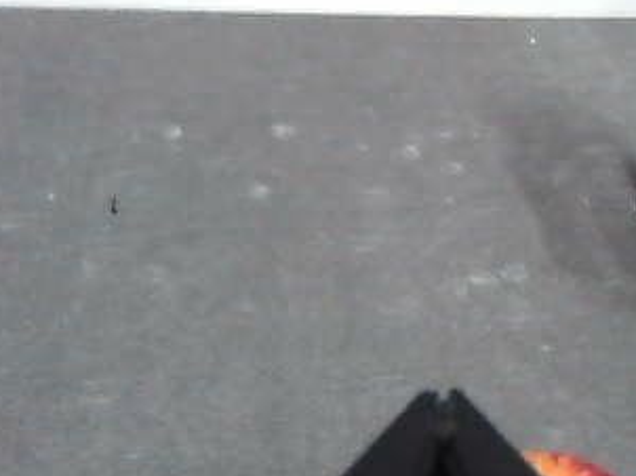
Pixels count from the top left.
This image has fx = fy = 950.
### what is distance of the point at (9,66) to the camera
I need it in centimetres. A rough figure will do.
Around 66 centimetres.

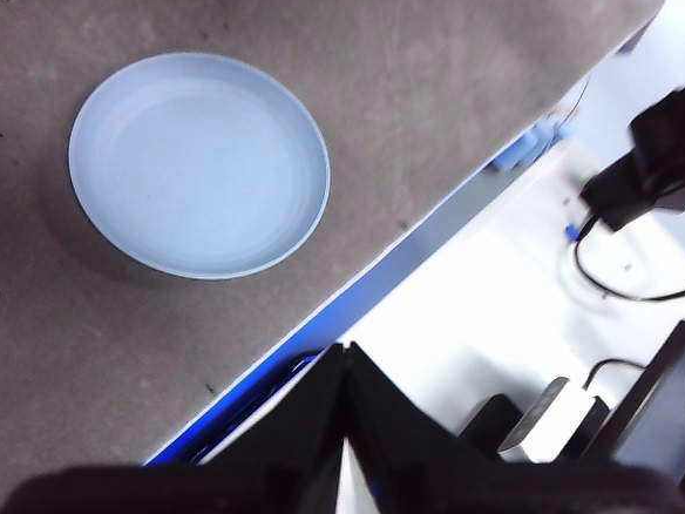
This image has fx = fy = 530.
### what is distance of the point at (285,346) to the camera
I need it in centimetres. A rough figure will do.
Around 42 centimetres.

